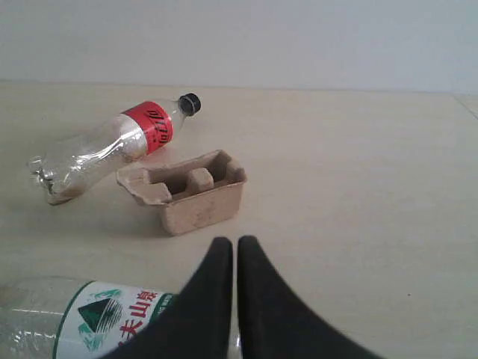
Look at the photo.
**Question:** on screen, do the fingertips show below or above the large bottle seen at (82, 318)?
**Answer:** In the photo, the fingertips are above the large bottle seen at (82, 318).

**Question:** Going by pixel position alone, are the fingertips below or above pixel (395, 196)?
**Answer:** The fingertips appear below pixel (395, 196) in the picture.

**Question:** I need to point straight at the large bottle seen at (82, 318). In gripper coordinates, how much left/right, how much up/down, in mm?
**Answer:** You'd move 95 millimetres to the left and 98 millimetres down.

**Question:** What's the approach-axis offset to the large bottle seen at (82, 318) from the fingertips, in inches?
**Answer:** Around 3.3 inches forward.

